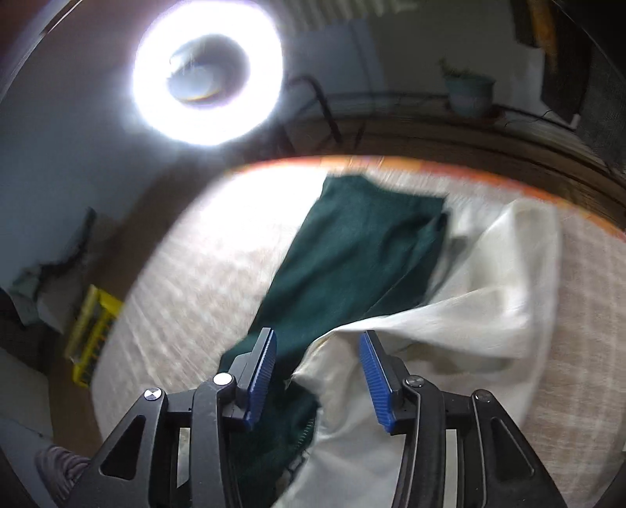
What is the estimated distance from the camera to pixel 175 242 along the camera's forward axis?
1.393 ft

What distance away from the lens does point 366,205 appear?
258 millimetres

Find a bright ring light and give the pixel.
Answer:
[207,74]

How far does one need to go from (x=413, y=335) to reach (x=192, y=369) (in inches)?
8.88

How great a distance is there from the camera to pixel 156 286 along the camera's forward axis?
1.188ft

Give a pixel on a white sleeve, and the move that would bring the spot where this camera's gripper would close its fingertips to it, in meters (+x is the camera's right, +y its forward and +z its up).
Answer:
(470,305), offset (0.105, 0.010, 0.013)

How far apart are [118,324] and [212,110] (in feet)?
1.514

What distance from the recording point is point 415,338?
0.135 metres

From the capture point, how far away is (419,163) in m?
0.278

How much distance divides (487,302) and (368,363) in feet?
0.358

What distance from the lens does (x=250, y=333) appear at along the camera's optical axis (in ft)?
0.725

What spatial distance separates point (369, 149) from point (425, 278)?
0.865m

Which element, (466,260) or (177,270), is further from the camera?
(177,270)

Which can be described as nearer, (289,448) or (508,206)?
(289,448)

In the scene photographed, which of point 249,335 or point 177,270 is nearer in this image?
point 249,335

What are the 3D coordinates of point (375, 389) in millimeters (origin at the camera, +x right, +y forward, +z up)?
(24, 85, -47)

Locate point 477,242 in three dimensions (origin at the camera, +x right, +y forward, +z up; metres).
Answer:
(0.148, 0.184, 0.026)

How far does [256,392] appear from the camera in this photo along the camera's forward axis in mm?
75

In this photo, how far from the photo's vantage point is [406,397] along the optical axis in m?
0.071

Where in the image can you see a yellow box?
(92, 336)
